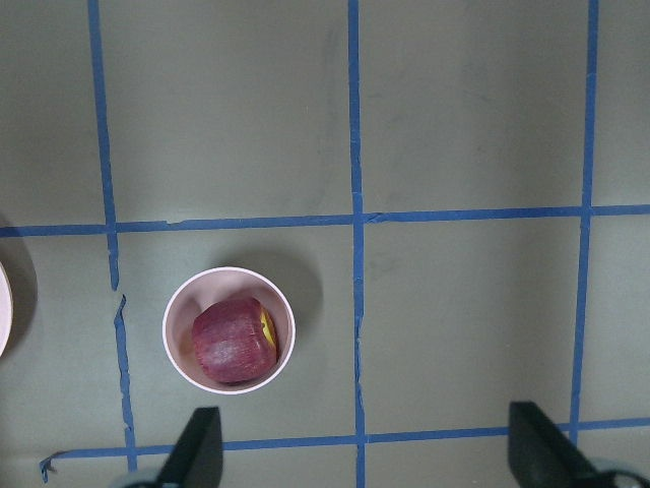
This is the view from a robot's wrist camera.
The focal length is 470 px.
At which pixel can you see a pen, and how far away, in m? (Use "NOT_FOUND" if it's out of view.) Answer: NOT_FOUND
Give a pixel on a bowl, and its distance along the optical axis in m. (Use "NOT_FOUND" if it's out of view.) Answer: (180,307), 0.436 metres
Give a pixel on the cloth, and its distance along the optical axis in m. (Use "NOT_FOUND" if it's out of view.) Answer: NOT_FOUND
